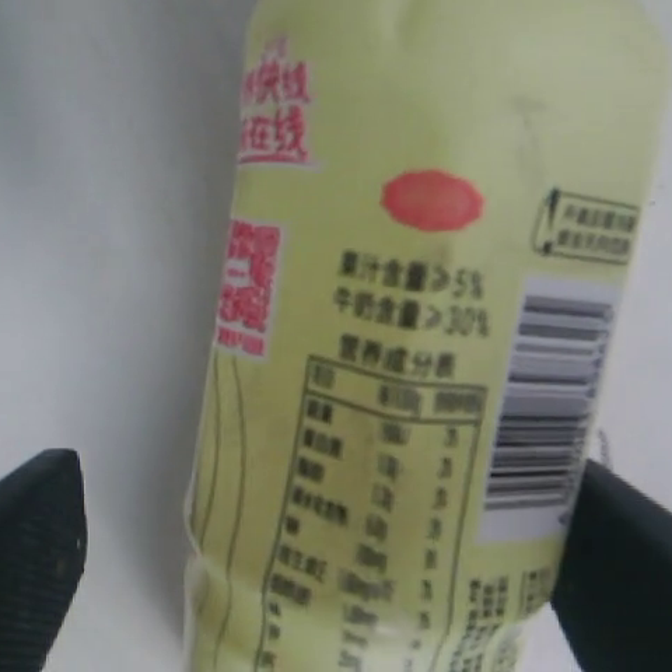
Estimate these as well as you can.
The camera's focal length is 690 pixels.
how do i move the hand so it points straight at the yellow-label bottle near column 424, row 350, left/right and up/down
Use a full sentence.
=> Move 0.6 in to the right and 1.5 in up to align with the yellow-label bottle near column 424, row 350.
